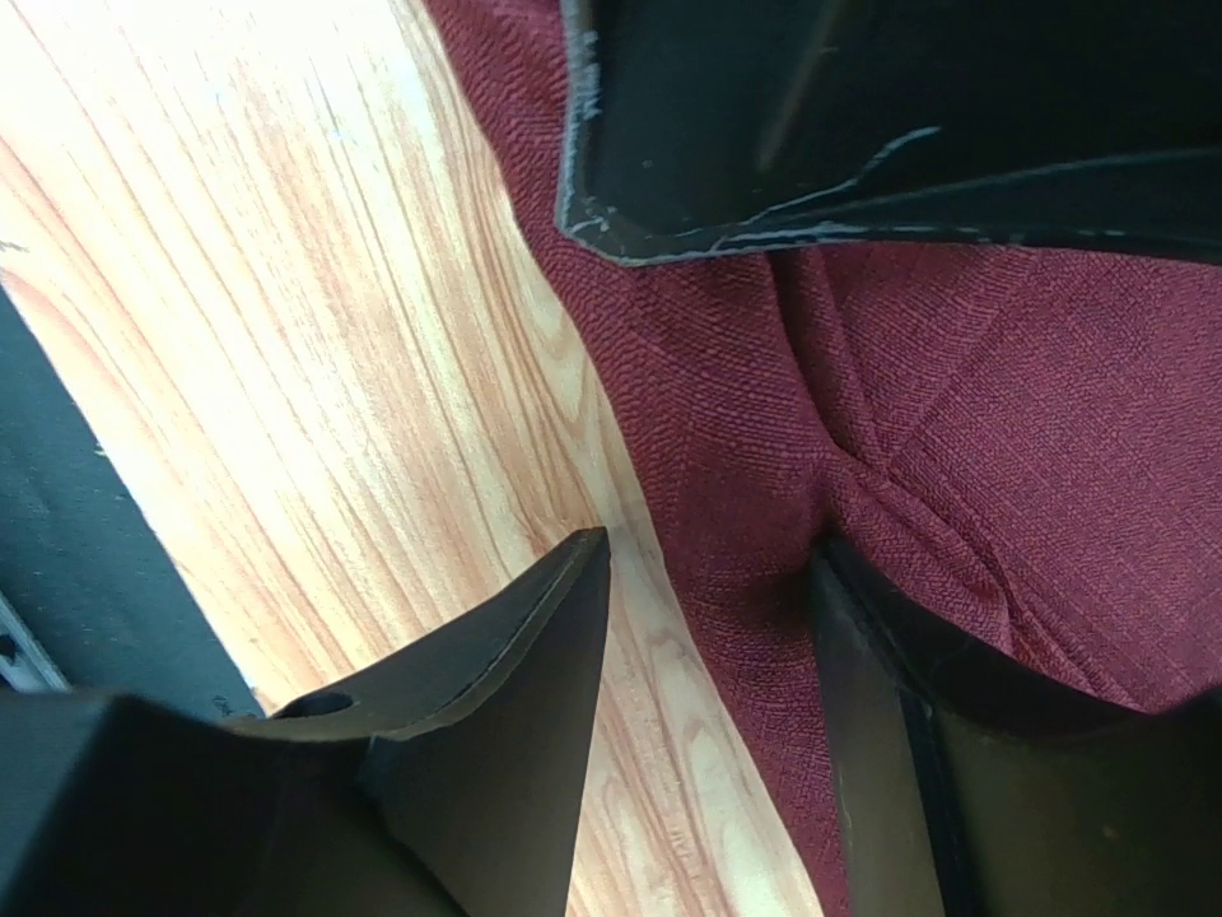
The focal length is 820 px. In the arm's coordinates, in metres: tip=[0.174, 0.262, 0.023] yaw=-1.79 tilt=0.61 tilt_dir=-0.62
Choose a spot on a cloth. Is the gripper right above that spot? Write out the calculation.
Cloth: at (1138, 450)
Going straight down, the gripper lands at: (709, 550)
Error right in the image ≈ 0.094 m
Error up in the image ≈ 0.009 m
Image right, in the arm's axes = (cos(yaw), sin(yaw)) = (cos(-1.79), sin(-1.79)) = (-0.217, -0.976)
Image up, in the arm's axes = (-sin(yaw), cos(yaw)) = (0.976, -0.217)
Move = error right × image right + error up × image up = 0.094 × (-0.217, -0.976) + 0.009 × (0.976, -0.217) = (-0.012, -0.094) m
Target = tip + move = (0.174, 0.262) + (-0.012, -0.094) = (0.162, 0.168) m
Distance to move = √((-0.012)² + (-0.094)²) = 0.095 m
Lined up (within 0.02 m)? 0.095 ≥ 0.02, so no
